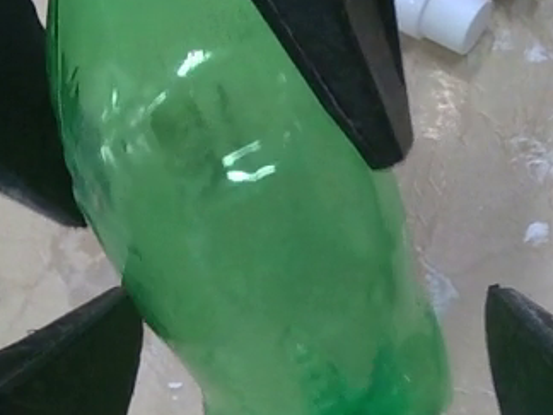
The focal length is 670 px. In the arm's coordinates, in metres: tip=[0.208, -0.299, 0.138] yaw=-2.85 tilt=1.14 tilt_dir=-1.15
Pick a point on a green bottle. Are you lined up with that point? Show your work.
Green bottle: at (253, 236)
Going straight down, the gripper lands at: (312, 301)
Offset right in the image: about 0.003 m
Offset up in the image: about 0.005 m
Image right, in the arm's axes = (cos(yaw), sin(yaw)) = (cos(-2.85), sin(-2.85)) = (-0.958, -0.287)
Image up, in the arm's axes = (-sin(yaw), cos(yaw)) = (0.287, -0.958)
Move = offset right * image right + offset up * image up = 0.003 * (-0.958, -0.287) + 0.005 * (0.287, -0.958) = (-0.001, -0.006) m
New position = tip + move = (0.208, -0.299) + (-0.001, -0.006) = (0.207, -0.305) m
Distance to move = sqrt((-0.001)^2 + (-0.006)^2) = 0.006 m
Lined up (within 0.02 m)? 0.006 < 0.02, so yes
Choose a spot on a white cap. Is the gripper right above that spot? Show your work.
White cap: at (437, 7)
Going straight down, the gripper lands at: (312, 301)
Offset right in the image: about 0.021 m
Offset up in the image: about 0.128 m
Image right, in the arm's axes = (cos(yaw), sin(yaw)) = (cos(-2.85), sin(-2.85)) = (-0.958, -0.287)
Image up, in the arm's axes = (-sin(yaw), cos(yaw)) = (0.287, -0.958)
Move = offset right * image right + offset up * image up = 0.021 * (-0.958, -0.287) + 0.128 * (0.287, -0.958) = (0.017, -0.129) m
New position = tip + move = (0.208, -0.299) + (0.017, -0.129) = (0.225, -0.428) m
Distance to move = sqrt(0.017^2 + (-0.129)^2) = 0.130 m
Lined up (within 0.02 m)? 0.130 >= 0.02, so no
